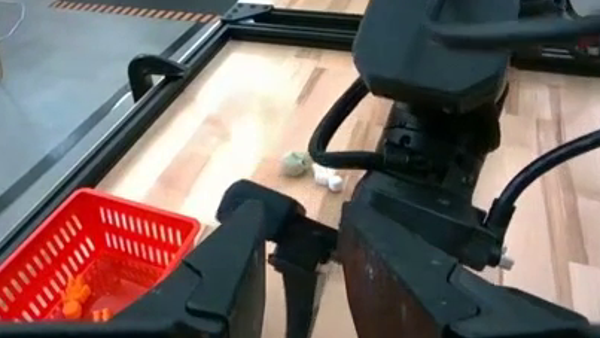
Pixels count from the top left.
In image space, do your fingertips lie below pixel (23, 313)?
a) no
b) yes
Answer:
a
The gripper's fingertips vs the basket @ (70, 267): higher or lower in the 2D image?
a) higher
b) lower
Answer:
a
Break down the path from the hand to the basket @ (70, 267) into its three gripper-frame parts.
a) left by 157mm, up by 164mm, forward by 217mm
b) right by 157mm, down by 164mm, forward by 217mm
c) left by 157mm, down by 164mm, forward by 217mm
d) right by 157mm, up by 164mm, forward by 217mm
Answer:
c
